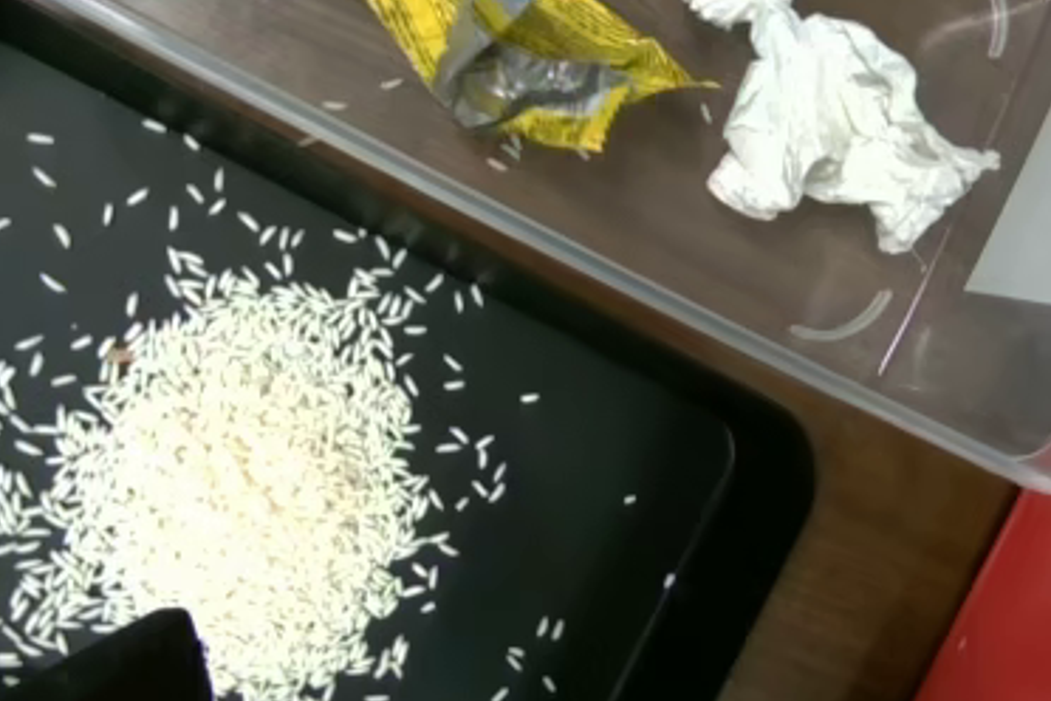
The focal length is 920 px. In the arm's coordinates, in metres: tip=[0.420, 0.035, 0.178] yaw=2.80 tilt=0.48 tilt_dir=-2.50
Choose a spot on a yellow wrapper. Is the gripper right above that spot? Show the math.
Yellow wrapper: pixel (532, 60)
Spot straight below the gripper: (480, 410)
Offset right in the picture ≈ 0.011 m
Offset up in the picture ≈ 0.096 m
Picture right, in the arm's axes = (cos(yaw), sin(yaw)) = (cos(2.80), sin(2.80)) = (-0.942, 0.335)
Picture up, in the arm's axes = (-sin(yaw), cos(yaw)) = (-0.335, -0.942)
Move = offset right × picture right + offset up × picture up = 0.011 × (-0.942, 0.335) + 0.096 × (-0.335, -0.942) = (-0.043, -0.087) m
Target = tip + move = (0.420, 0.035) + (-0.043, -0.087) = (0.377, -0.052) m
Distance to move = √((-0.043)² + (-0.087)²) = 0.097 m
Lined up (within 0.02 m)? 0.097 ≥ 0.02, so no
